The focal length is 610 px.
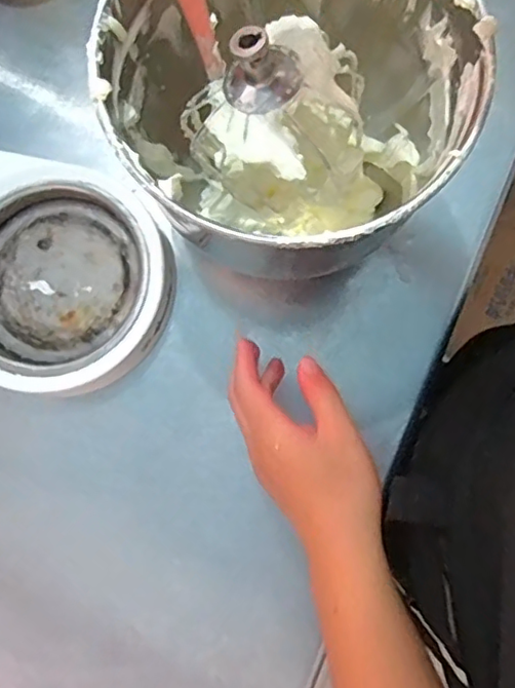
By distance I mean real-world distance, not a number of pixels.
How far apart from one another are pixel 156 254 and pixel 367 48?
0.24 metres

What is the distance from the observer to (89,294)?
53.1 centimetres

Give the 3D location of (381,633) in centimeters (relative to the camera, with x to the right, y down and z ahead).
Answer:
(6.4, 14.7, 33.8)

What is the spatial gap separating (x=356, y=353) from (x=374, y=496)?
0.624 feet

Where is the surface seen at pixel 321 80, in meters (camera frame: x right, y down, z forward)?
(0.042, -0.171, 0.381)

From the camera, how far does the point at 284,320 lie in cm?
53.1

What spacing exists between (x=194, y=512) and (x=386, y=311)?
235 mm

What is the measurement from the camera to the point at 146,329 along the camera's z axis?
50.9 cm

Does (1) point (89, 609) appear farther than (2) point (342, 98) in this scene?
Yes

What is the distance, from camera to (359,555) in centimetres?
35.1

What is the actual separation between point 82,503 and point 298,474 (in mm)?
250

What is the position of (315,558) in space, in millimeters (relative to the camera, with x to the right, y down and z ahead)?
(33, 117, 361)

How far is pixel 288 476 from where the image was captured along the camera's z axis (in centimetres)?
36.2

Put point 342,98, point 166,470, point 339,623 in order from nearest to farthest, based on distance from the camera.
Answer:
point 339,623 < point 342,98 < point 166,470

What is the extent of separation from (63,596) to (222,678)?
141mm

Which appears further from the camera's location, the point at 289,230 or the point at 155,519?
the point at 155,519

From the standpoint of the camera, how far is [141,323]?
508mm

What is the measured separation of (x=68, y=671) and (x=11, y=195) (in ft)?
1.26

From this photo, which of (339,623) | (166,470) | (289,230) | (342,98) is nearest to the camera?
(339,623)

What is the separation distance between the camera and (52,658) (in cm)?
51.9

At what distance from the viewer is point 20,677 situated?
0.51 m

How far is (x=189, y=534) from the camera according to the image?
1.754 ft

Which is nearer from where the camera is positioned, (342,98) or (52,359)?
(342,98)
